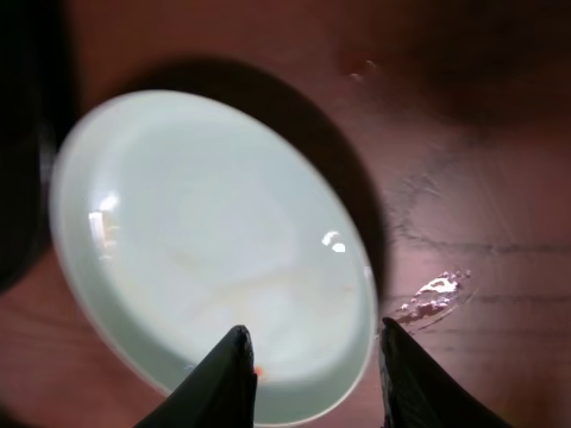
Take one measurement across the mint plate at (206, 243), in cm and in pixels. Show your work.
Physical size ≈ 17.9 cm
Edges: (79, 124), (349, 394)
Size in the image = sqrt((349 - 79)^2 + (394 - 124)^2) = 382 px
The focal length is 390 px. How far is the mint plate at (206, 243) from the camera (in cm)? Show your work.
Depth = focal length * physical size / size in the image = 390 * 17.9 / 382 = 18.3 cm
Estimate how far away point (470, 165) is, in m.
0.140
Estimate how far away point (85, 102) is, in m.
0.198
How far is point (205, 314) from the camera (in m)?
0.215
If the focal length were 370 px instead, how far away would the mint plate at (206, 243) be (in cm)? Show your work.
Depth = focal length * physical size / size in the image = 370 * 17.9 / 382 = 17.3 cm
